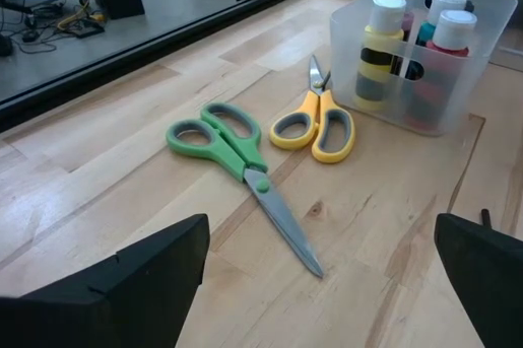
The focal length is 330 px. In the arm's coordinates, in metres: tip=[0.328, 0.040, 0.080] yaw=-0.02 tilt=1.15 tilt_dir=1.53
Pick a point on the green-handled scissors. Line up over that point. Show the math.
Green-handled scissors: at (229, 149)
Spot straight below the gripper: (305, 338)
Error right in the image ~ -0.063 m
Error up in the image ~ 0.143 m
Image right, in the arm's axes = (cos(yaw), sin(yaw)) = (cos(-0.02), sin(-0.02)) = (1.000, -0.020)
Image up, in the arm's axes = (-sin(yaw), cos(yaw)) = (0.020, 1.000)
Move = error right * image right + error up * image up = -0.063 * (1.000, -0.020) + 0.143 * (0.020, 1.000) = (-0.060, 0.144) m
New position = tip + move = (0.328, 0.040) + (-0.060, 0.144) = (0.268, 0.184) m
Length of the move = sqrt((-0.060)**2 + 0.144**2) = 0.156 m
Already lined up (within 0.02 m)? 0.156 >= 0.02, so no
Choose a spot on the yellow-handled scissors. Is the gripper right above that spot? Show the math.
Yellow-handled scissors: at (319, 100)
Spot straight below the gripper: (305, 338)
Error right in the image ~ 0.018 m
Error up in the image ~ 0.224 m
Image right, in the arm's axes = (cos(yaw), sin(yaw)) = (cos(-0.02), sin(-0.02)) = (1.000, -0.020)
Image up, in the arm's axes = (-sin(yaw), cos(yaw)) = (0.020, 1.000)
Move = error right * image right + error up * image up = 0.018 * (1.000, -0.020) + 0.224 * (0.020, 1.000) = (0.022, 0.224) m
New position = tip + move = (0.328, 0.040) + (0.022, 0.224) = (0.350, 0.264) m
Length of the move = sqrt(0.022**2 + 0.224**2) = 0.225 m
Lined up (within 0.02 m)? 0.225 >= 0.02, so no
